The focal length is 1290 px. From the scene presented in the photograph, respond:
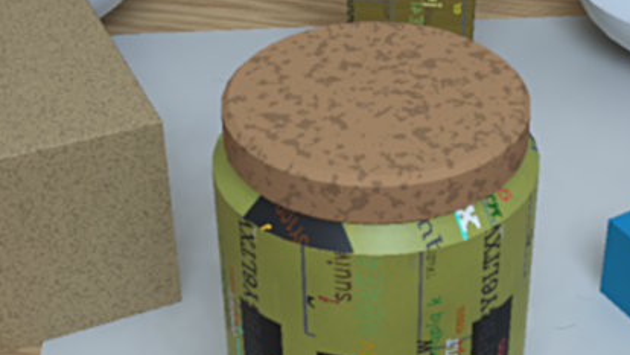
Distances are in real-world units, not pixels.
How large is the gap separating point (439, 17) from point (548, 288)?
0.137m

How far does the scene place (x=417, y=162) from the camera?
0.317m

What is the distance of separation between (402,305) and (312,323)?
0.081 feet

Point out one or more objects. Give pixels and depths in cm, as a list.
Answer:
- jar [375, 270]: 32.2 cm
- box [29, 162]: 42.6 cm

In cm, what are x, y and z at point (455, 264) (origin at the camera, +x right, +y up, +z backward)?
(3.6, -2.2, -32.6)

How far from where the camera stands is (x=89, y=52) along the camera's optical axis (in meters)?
0.475

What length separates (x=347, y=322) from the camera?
1.093ft

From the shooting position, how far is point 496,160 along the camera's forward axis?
322mm

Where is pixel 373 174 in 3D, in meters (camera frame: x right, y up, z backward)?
(0.014, 0.001, -0.313)

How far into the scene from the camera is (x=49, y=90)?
45.4 centimetres

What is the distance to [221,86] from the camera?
0.608 metres

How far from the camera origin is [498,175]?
32.6cm

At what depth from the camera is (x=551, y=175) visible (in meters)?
0.541
